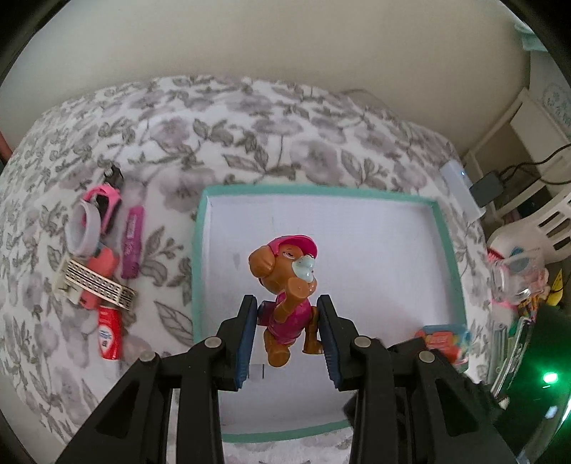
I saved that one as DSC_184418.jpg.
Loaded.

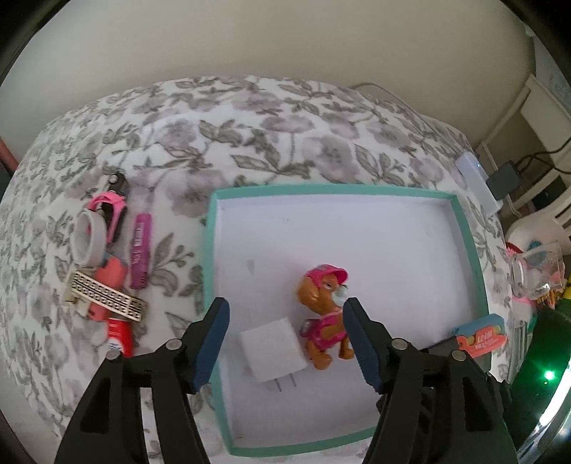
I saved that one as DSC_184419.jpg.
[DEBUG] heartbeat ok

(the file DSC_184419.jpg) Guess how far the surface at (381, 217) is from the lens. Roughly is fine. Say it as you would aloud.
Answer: two hundred twenty-one millimetres
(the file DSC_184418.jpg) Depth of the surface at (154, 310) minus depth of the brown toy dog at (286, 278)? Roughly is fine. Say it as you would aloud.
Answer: sixty-five millimetres
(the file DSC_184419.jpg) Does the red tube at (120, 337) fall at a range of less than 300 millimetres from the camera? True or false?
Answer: true
